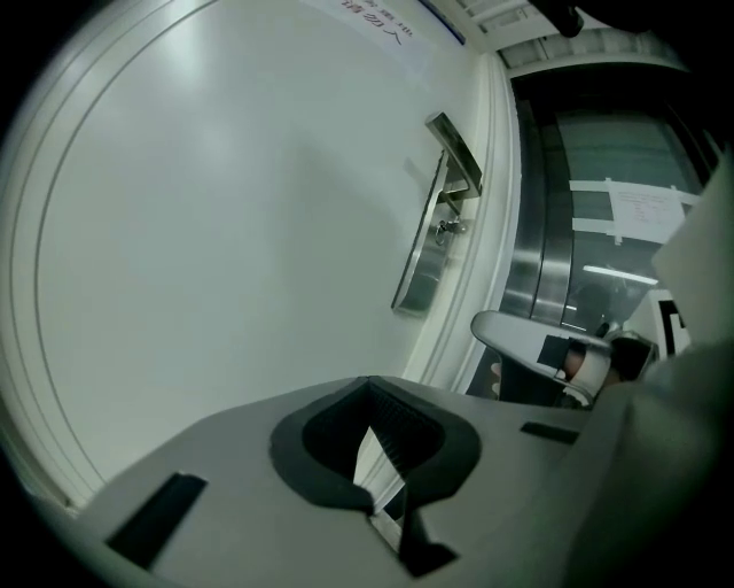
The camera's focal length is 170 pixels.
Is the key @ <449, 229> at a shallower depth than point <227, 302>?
no
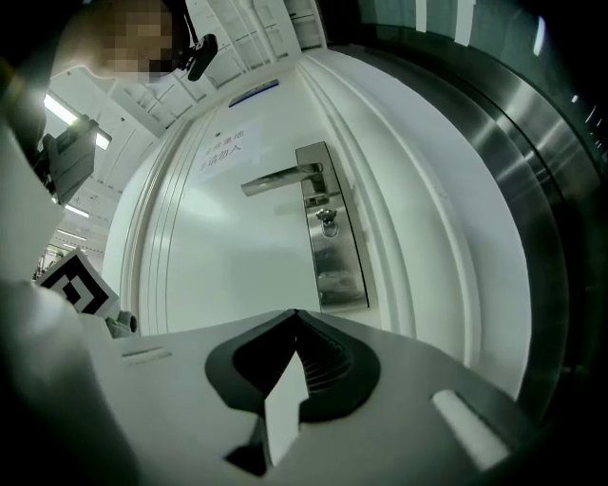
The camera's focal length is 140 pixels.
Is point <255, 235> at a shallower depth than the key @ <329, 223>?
no
